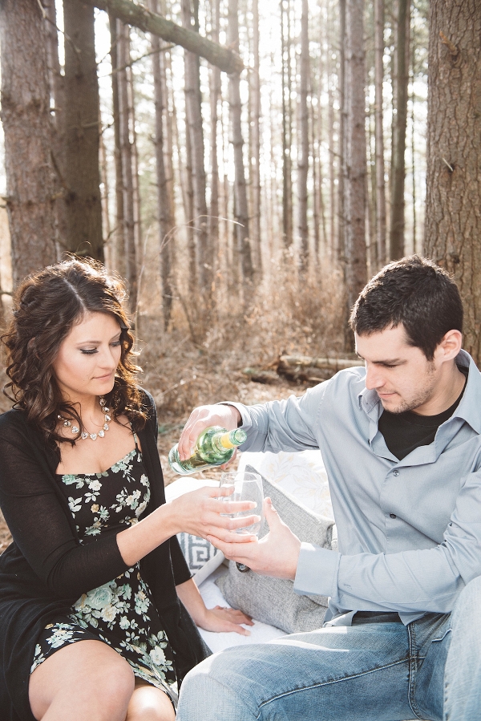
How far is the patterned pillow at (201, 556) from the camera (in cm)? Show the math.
Edges: (179, 533), (203, 582)
Real span: about 27.6 cm
Span in pixels = sqrt((203 - 179)^2 + (582 - 533)^2) = 55 px
Focal length: about 600 px
Depth = focal length * real span / span in pixels = 600 * 27.6 / 55 = 301.1 cm
